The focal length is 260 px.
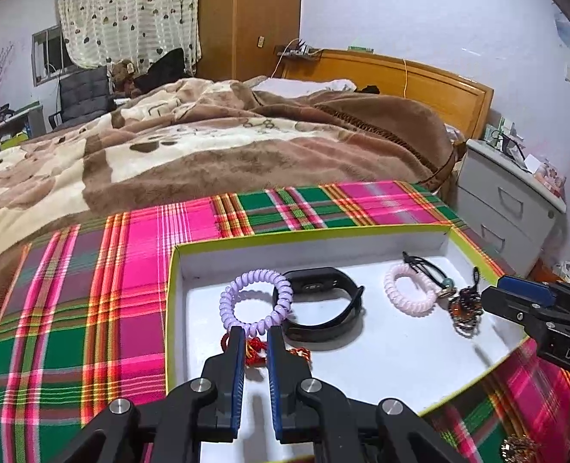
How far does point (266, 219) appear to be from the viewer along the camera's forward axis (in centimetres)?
27.7

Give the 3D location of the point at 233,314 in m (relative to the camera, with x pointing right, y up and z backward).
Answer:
(-0.033, -0.054, -0.164)

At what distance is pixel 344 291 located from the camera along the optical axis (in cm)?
20.3

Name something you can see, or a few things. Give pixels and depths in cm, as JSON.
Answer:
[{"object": "bed", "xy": [176, 154], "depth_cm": 55.3}, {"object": "plaid cloth", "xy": [90, 309], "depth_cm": 15.9}, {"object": "white tray", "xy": [348, 369], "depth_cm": 14.8}]

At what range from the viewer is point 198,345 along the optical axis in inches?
6.00

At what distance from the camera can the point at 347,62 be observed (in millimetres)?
1362

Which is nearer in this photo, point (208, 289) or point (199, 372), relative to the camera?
point (199, 372)

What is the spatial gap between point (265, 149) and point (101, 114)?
1.679 m

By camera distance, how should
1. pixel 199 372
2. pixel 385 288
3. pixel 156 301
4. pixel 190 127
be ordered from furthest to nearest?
pixel 190 127
pixel 385 288
pixel 156 301
pixel 199 372

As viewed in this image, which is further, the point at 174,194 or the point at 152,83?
the point at 152,83

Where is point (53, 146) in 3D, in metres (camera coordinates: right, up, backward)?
(-0.886, 0.382, -0.699)

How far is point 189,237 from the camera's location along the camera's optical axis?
0.792 ft

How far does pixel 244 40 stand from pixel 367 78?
2.942 ft

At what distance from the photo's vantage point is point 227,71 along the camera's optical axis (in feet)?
5.439

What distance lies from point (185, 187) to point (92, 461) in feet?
1.487

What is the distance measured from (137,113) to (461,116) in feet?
4.623

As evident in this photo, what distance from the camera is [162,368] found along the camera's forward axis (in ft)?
0.440

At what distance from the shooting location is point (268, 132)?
2.454 feet
